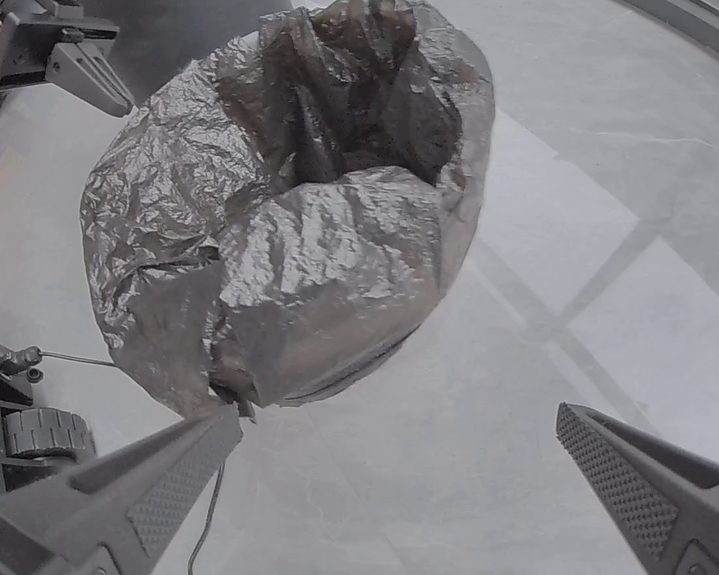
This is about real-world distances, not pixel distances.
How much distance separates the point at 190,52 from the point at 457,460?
1.858 feet

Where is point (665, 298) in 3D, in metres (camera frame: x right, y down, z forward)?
(0.320, 0.022, 0.274)

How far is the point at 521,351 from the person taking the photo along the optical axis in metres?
0.307

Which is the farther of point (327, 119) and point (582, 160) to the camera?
point (582, 160)

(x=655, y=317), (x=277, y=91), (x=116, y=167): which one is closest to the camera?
(x=116, y=167)

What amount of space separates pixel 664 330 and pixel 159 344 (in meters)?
0.410

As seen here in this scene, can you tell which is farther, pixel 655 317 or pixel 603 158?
pixel 603 158

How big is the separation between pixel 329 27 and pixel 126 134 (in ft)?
0.482

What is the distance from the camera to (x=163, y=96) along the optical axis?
0.634ft

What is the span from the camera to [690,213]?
28.8 cm

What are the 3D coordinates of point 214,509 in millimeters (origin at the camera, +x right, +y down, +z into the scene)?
(-161, 245, 329)

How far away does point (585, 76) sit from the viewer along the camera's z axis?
1.288 feet

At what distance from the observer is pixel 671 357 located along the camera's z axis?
25.6 centimetres

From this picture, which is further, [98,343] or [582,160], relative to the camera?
[98,343]

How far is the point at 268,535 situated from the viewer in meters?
0.307

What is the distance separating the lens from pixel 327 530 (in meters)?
0.296

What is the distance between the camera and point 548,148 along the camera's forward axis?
36.9cm

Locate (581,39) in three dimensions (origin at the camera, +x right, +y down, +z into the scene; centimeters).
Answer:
(39.0, -43.1, 42.2)

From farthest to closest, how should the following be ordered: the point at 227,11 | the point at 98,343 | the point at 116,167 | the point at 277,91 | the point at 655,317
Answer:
the point at 98,343 > the point at 227,11 > the point at 655,317 > the point at 277,91 > the point at 116,167

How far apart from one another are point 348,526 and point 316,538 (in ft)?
0.114

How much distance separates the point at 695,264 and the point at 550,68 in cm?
36.6

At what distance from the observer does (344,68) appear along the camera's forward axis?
204 millimetres

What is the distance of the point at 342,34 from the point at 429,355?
287 millimetres
